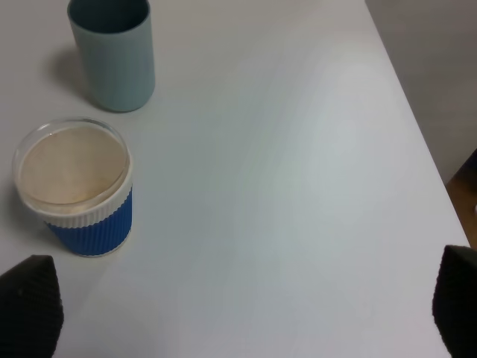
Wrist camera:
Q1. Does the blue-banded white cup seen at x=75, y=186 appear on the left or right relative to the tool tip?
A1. left

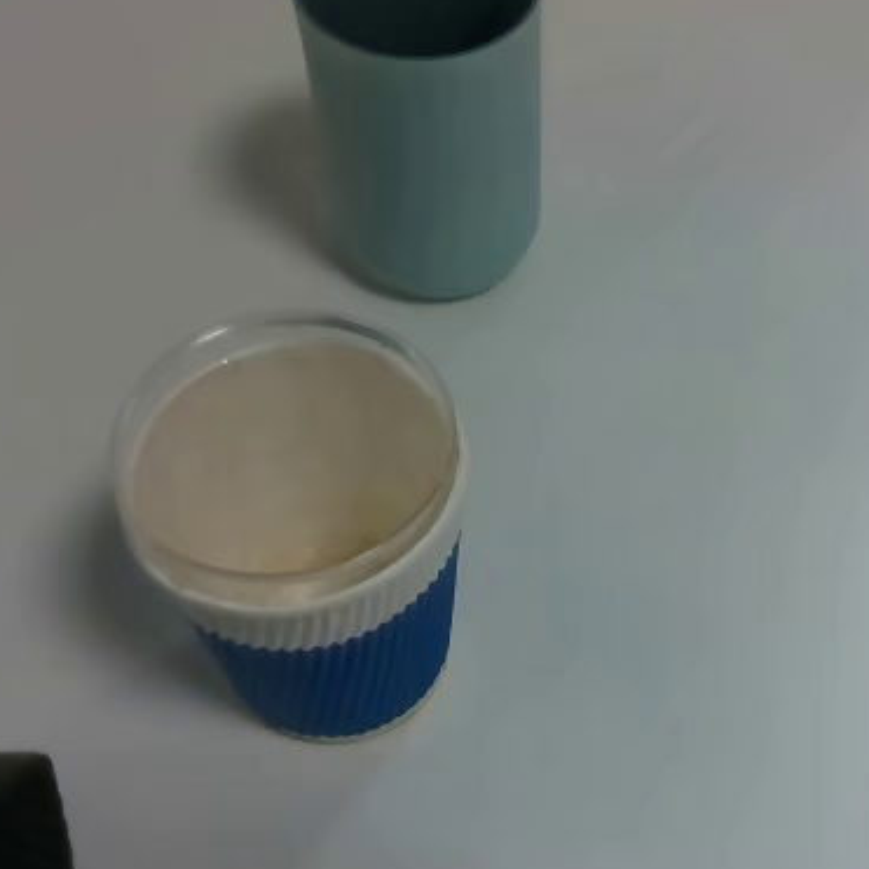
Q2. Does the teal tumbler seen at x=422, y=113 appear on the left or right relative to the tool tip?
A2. left

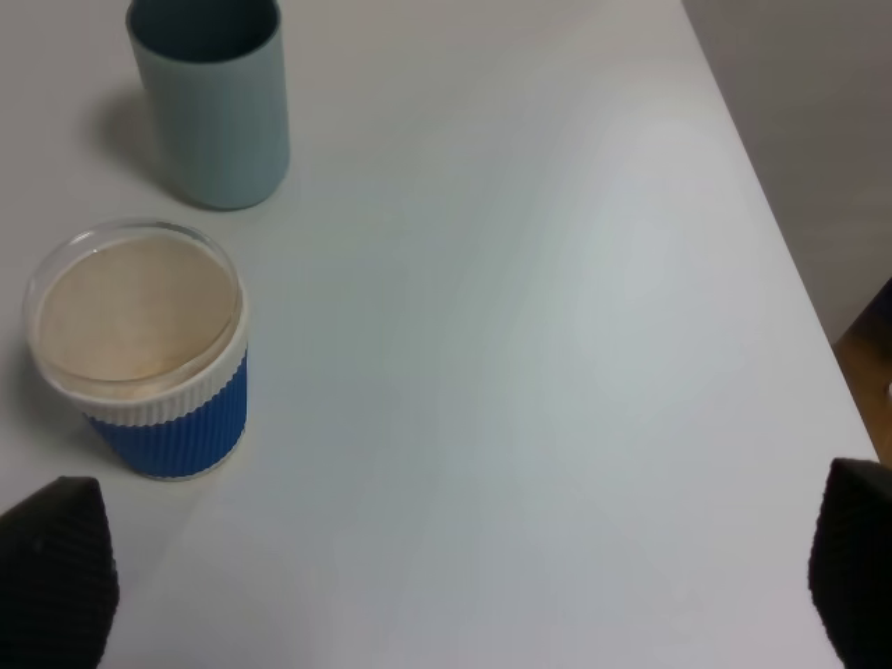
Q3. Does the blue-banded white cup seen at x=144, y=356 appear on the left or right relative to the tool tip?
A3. left

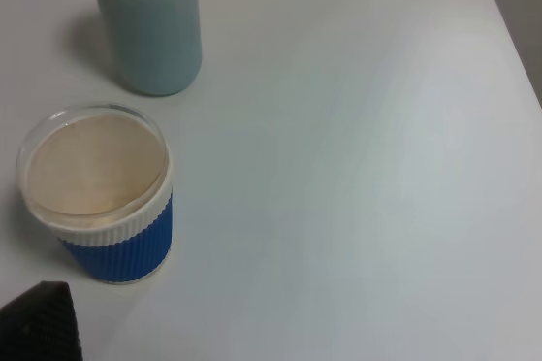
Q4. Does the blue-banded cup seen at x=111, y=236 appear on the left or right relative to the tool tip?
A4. left

